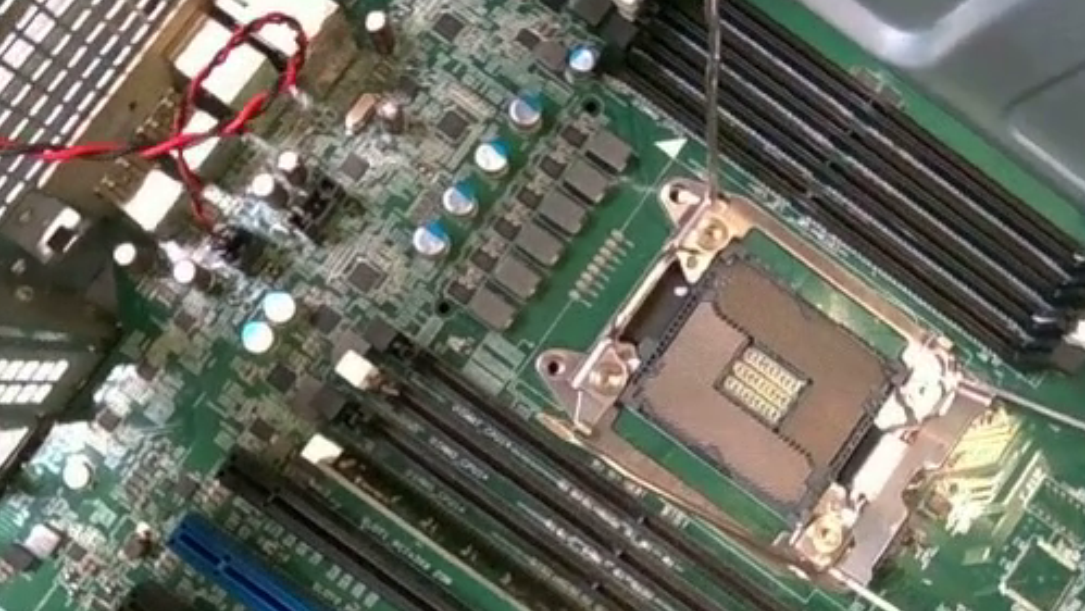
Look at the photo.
need width of the open CPU socket
Roughly is fine.

about 6cm

Camera-to-open CPU socket range? Roughly is fine.

about 23cm

